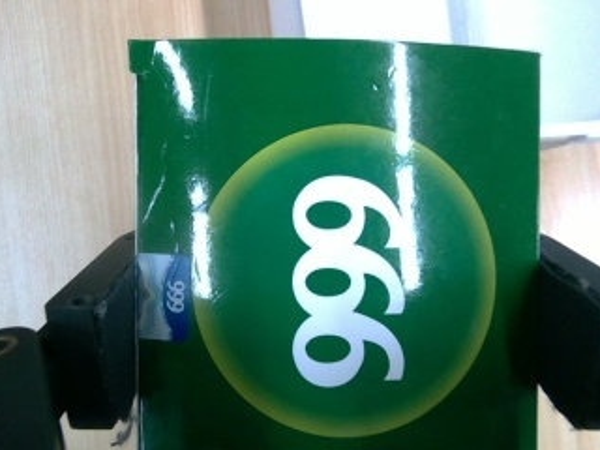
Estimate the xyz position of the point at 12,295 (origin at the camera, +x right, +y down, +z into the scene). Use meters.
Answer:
(-0.180, 0.044, 0.251)

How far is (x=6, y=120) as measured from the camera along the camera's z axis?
0.835 ft

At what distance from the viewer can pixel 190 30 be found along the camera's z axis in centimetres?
27.8

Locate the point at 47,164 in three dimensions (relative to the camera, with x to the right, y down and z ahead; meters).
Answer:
(-0.162, -0.039, 0.258)

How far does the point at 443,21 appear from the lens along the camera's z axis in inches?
12.54

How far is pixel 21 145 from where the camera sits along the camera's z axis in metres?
0.256

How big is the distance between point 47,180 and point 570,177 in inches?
15.37

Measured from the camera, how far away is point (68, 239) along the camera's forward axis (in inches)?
10.17

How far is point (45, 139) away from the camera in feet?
0.847

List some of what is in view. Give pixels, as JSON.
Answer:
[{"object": "green box", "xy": [340, 254]}]

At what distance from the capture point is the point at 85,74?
26.4 centimetres

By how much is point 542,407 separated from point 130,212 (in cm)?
34.3

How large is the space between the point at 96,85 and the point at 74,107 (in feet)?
0.068

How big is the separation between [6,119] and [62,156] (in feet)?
0.135

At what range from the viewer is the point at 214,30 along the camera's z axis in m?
0.282
